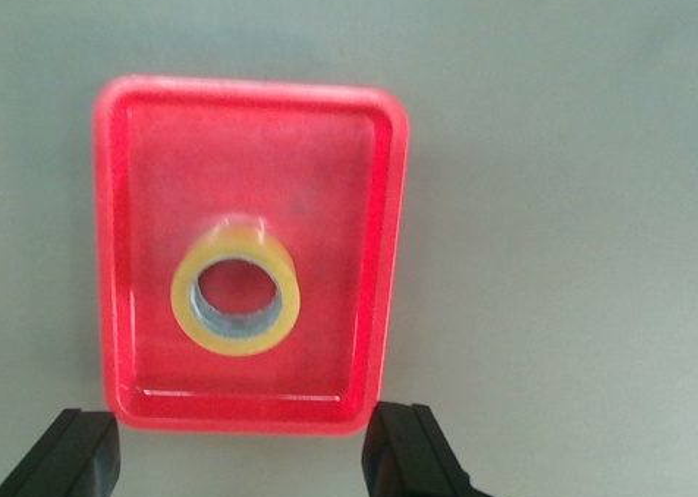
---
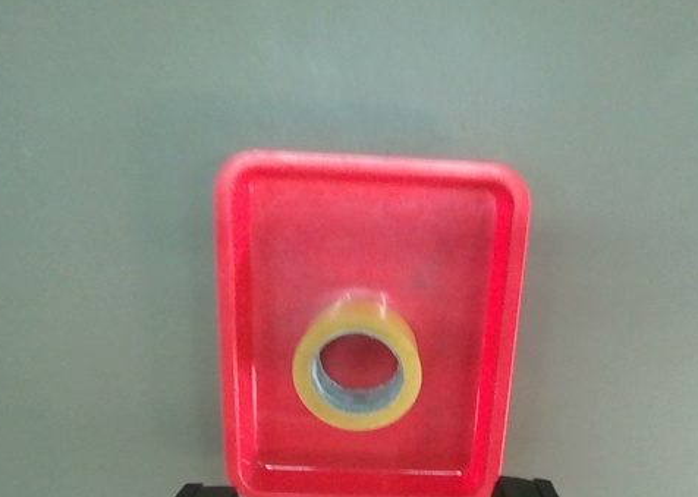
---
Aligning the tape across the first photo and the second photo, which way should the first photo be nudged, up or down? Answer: down
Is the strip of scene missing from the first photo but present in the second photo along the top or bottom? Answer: top
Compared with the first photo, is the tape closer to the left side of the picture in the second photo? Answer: no
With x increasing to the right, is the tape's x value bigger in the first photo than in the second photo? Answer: no
